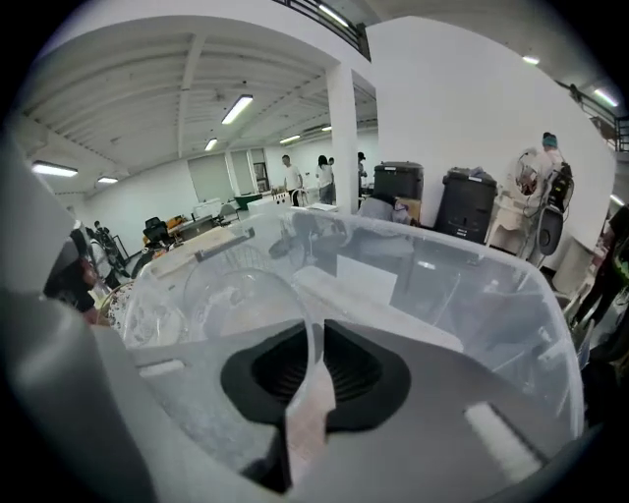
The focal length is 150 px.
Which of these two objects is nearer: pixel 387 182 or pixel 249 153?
pixel 387 182

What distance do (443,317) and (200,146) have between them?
609.6 centimetres

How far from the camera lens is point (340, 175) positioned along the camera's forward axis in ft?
5.769

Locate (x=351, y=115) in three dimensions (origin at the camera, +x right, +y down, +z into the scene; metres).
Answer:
(0.375, -1.543, 1.380)

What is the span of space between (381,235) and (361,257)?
75mm

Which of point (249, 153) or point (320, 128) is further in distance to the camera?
point (249, 153)

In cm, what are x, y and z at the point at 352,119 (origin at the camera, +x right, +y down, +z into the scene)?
(38.8, -150.3, 140.5)

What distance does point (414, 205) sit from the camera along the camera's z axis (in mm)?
1350

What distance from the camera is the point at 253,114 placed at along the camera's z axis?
8.590ft

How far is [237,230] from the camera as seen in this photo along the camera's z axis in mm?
362

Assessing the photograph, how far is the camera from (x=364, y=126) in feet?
12.565

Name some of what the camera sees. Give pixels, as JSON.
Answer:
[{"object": "clear cup", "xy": [231, 296]}]

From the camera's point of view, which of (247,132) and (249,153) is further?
(249,153)

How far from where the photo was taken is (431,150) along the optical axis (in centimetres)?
150.4

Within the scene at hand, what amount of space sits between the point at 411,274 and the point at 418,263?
28mm

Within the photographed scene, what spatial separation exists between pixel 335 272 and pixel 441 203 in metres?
1.734

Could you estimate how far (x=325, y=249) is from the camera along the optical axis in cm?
38.6

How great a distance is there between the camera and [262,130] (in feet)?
12.459
